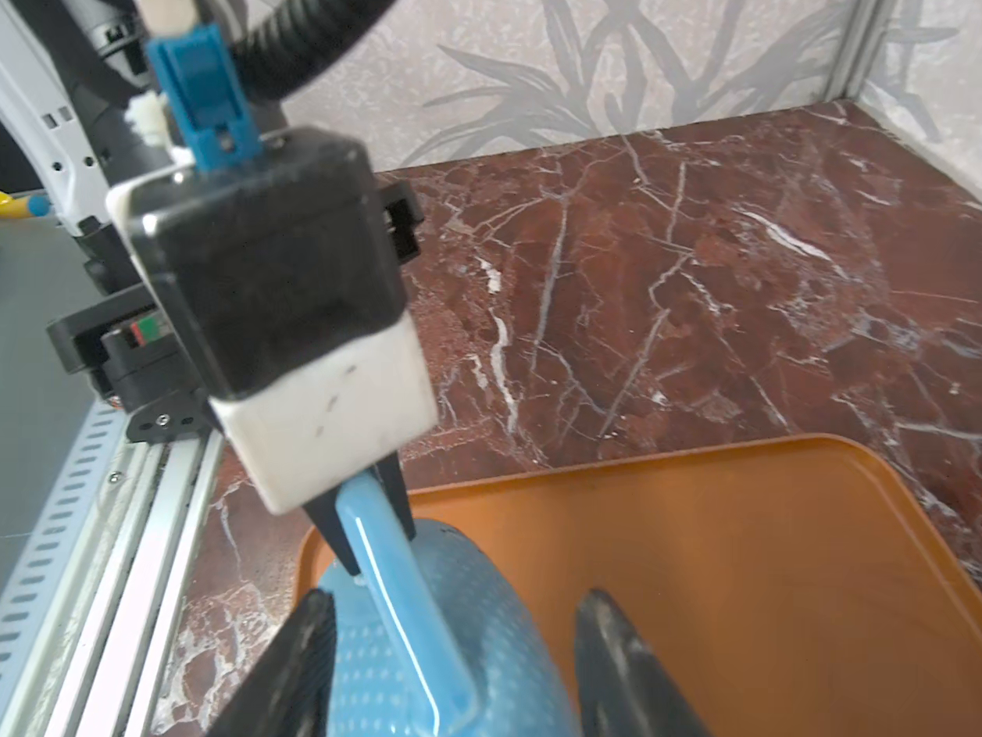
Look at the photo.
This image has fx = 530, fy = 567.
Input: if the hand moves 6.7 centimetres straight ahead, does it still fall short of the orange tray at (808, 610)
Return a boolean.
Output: True
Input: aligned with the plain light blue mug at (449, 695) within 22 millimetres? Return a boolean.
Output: False
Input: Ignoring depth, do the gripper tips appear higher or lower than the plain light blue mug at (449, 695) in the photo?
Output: In the photo, the gripper tips appear higher than the plain light blue mug at (449, 695).
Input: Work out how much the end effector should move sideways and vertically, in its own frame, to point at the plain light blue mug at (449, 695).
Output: The gripper should go 0.1 inches right and 1.9 inches down.
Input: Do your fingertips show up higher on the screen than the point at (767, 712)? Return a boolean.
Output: True.
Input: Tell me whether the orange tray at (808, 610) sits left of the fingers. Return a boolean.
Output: False
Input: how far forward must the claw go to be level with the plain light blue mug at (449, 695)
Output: That'd be 0.5 inches.
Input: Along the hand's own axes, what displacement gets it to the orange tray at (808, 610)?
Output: Using the gripper's own axes, the move from the fingertips to the orange tray at (808, 610) is 8.0 inches right, 7.3 inches down and 5.1 inches forward.
